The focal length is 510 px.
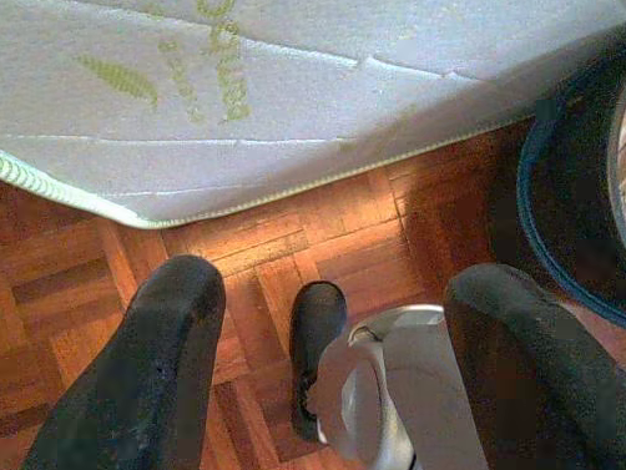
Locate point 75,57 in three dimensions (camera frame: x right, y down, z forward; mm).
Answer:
(-82, -61, 172)

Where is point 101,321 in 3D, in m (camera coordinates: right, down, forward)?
(-0.264, 0.107, 0.611)

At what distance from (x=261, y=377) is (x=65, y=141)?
0.452m

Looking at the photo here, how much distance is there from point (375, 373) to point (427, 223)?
0.398 metres

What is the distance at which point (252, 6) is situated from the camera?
0.584ft

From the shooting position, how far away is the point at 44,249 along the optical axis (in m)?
0.613

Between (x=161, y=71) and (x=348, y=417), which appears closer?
(x=161, y=71)

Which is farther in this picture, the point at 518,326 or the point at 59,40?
the point at 59,40

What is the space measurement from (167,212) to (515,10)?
1.146 feet

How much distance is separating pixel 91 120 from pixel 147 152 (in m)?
0.062

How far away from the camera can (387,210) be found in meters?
0.642

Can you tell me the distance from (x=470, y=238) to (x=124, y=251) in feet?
1.431

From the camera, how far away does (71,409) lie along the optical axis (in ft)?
0.193

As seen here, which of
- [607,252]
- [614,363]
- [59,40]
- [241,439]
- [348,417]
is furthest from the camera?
[241,439]

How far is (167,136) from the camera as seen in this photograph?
0.878 feet

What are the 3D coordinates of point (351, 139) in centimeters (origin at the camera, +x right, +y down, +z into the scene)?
(3.1, -7.9, 42.3)

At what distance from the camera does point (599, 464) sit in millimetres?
58

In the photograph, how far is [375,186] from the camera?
642 mm

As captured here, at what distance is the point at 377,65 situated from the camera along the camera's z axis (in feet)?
0.893

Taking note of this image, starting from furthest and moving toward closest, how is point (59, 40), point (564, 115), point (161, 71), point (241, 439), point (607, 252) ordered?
point (241, 439) → point (564, 115) → point (607, 252) → point (161, 71) → point (59, 40)

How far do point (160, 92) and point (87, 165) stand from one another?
0.260ft

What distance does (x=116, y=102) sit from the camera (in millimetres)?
212

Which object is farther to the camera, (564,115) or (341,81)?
(564,115)
